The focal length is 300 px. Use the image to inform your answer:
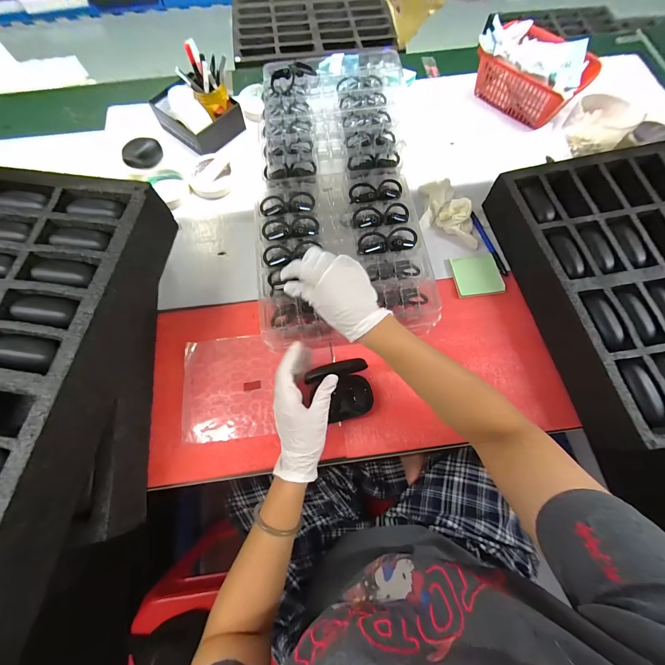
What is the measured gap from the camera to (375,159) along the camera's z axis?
0.50 m

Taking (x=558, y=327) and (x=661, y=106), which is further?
(x=661, y=106)

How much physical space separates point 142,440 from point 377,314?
1.196ft

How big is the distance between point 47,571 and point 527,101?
1.07 m

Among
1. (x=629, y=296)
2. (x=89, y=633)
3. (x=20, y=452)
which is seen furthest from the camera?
(x=89, y=633)

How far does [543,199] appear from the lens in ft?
1.57

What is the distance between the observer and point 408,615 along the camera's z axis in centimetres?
26.6

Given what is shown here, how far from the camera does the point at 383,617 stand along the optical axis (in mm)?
264

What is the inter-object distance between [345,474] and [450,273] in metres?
0.43

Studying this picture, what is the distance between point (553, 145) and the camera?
24.25 inches

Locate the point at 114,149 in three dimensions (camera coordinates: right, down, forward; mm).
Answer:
(-453, -381, 615)

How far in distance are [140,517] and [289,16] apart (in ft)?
4.04

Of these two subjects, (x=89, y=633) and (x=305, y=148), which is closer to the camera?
(x=305, y=148)

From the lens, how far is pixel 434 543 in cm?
45.8

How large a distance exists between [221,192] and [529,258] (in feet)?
1.86

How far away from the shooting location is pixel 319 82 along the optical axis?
55.9 centimetres

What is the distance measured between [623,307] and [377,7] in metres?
1.04

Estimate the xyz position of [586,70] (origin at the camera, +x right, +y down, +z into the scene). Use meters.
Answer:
(0.526, -0.541, 0.613)

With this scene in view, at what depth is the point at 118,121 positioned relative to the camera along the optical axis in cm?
64.8

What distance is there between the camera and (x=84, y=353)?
0.32m

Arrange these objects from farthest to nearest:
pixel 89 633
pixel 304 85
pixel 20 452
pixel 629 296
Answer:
pixel 89 633
pixel 304 85
pixel 629 296
pixel 20 452

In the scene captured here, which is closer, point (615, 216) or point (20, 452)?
point (20, 452)

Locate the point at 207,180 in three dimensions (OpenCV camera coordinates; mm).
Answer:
(-249, -303, 589)
